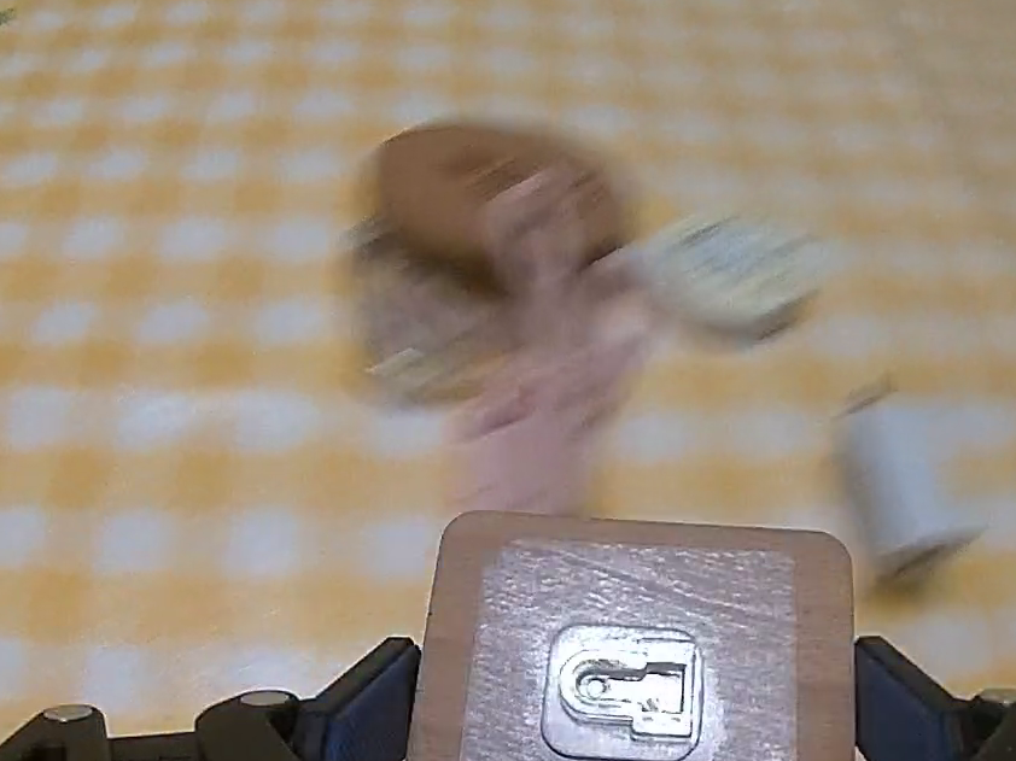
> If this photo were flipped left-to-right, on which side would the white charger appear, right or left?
Left
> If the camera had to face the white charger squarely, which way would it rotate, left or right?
Right
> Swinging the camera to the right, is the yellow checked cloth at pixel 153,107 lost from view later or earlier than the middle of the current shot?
Earlier
